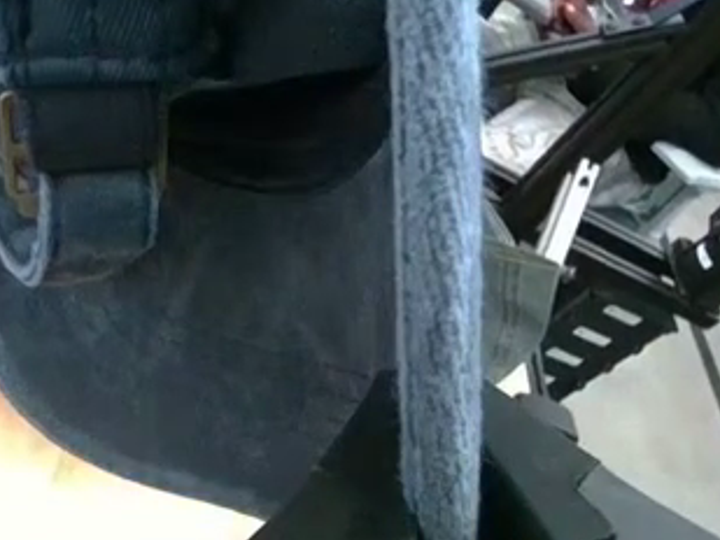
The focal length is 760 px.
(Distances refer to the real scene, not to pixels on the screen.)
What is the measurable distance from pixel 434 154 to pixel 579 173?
632 millimetres

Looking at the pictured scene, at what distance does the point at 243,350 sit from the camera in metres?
0.146

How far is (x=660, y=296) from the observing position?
2.586 ft

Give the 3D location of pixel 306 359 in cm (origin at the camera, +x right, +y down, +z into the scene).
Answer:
(-1.0, 1.7, 14.3)

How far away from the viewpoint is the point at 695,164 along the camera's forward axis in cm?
136.0

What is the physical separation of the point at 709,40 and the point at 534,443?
1.911 feet

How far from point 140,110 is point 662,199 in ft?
4.803

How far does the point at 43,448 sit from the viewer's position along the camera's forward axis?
36.4 cm

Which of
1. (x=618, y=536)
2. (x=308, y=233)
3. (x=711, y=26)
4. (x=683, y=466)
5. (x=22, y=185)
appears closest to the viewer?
(x=618, y=536)

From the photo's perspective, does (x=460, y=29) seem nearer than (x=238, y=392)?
Yes

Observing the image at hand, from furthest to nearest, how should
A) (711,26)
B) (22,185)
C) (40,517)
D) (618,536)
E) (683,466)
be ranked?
(683,466), (711,26), (40,517), (22,185), (618,536)

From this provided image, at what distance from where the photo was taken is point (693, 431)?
2.348m

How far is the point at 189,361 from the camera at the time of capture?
0.487 feet

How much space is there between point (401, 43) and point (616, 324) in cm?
79.3

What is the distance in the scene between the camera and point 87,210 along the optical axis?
113 millimetres

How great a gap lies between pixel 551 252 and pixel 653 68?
16.8 centimetres

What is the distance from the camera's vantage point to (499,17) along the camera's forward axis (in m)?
1.009

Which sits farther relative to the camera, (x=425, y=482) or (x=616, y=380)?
(x=616, y=380)

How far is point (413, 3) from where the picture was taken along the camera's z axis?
62 mm

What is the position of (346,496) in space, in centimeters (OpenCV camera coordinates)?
(-0.1, 2.0, 6.8)

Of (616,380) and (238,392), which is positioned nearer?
(238,392)

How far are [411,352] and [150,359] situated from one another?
0.092 metres

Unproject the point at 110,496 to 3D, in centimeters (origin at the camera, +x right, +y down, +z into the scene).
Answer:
(-12.2, 11.1, 36.8)
